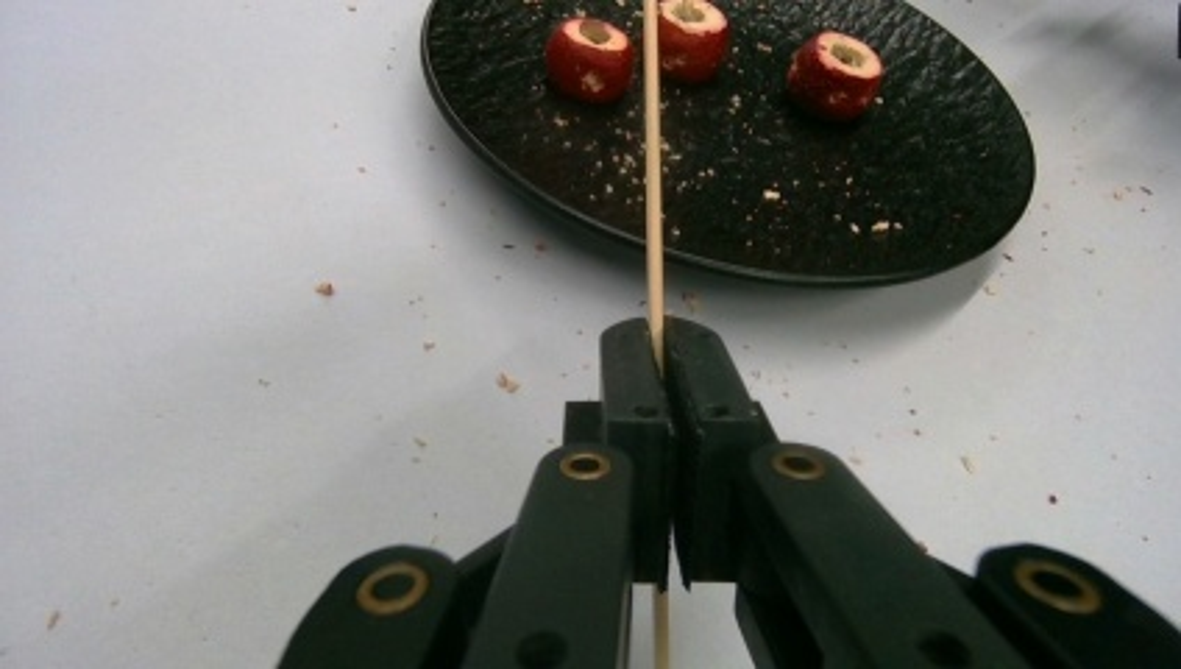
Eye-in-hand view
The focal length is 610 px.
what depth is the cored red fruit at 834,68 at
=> ~20.3 centimetres
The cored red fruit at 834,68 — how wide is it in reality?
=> ~3.1 centimetres
